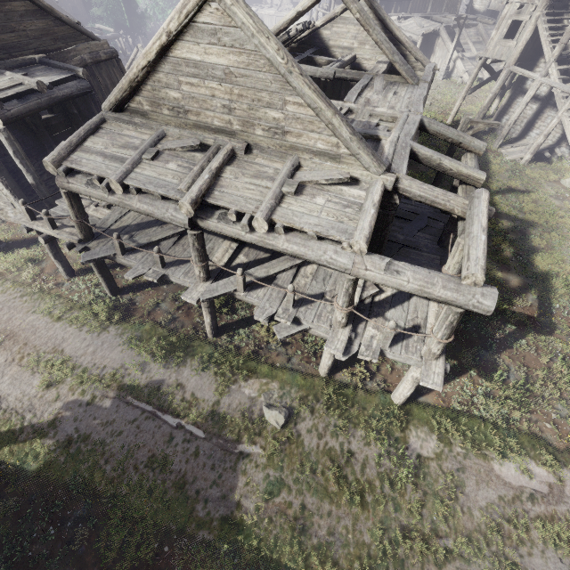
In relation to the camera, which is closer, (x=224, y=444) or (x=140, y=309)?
(x=224, y=444)

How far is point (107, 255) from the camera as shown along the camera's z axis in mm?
9125

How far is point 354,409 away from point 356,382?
1.01 metres

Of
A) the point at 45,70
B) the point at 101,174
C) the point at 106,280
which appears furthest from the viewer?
the point at 45,70

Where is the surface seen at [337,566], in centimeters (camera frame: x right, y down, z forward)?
(122, 661, 668)

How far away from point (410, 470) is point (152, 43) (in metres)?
12.7

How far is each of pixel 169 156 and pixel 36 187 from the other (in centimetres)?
820

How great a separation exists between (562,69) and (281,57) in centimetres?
2129

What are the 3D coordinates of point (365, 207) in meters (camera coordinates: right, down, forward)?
(1.87, -1.79, 6.61)

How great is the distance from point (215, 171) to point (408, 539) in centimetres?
1030

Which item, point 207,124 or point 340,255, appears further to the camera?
point 207,124

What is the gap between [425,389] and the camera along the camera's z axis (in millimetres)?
9641

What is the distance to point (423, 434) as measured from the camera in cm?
848

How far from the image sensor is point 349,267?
640cm

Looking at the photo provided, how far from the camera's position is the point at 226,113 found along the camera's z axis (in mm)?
7531

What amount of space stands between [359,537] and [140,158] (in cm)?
1125

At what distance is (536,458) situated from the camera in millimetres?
8070

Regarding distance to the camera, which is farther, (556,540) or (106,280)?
(106,280)

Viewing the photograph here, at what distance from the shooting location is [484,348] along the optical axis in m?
10.7

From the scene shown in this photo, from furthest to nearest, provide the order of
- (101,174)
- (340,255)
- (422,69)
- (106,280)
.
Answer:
(422,69), (106,280), (101,174), (340,255)

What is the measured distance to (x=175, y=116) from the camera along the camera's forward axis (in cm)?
821

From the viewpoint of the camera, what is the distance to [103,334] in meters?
10.3

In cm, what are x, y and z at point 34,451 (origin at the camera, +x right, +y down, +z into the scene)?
(-705, 470, 802)
